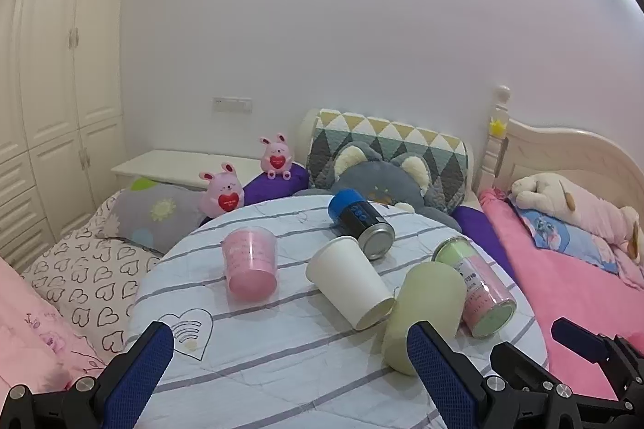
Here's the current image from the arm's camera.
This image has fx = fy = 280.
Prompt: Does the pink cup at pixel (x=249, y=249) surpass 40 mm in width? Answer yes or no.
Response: Yes.

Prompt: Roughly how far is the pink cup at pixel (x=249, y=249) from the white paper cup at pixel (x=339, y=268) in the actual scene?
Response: 99 mm.

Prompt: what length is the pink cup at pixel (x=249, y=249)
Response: 84 mm.

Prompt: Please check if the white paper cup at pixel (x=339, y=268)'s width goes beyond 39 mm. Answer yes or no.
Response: Yes.

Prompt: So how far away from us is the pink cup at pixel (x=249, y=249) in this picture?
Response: 308 mm.

